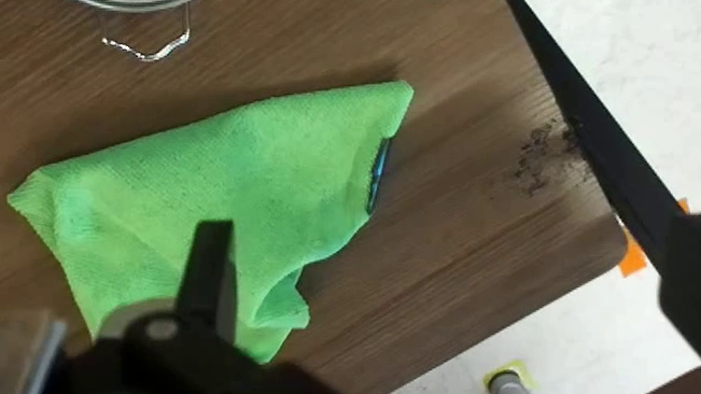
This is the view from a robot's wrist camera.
The point at (605, 340): less than 100 inches from camera?
Yes.
Is the folded green cloth near (211, 174) nearer than 20 inches to the camera or not?
Yes.
Checking: how far is the point at (490, 359) from my camera right now? I need it in inches.
59.8
In this picture, how far from the camera is the point at (190, 59)? I need it in inches.
13.9
what depth is the point at (334, 116) at
I need it in inches.
14.6
which is nearer, the point at (32, 1) or the point at (235, 371)
point at (235, 371)
does the camera sit more than 10 inches from the point at (588, 265)
Yes.
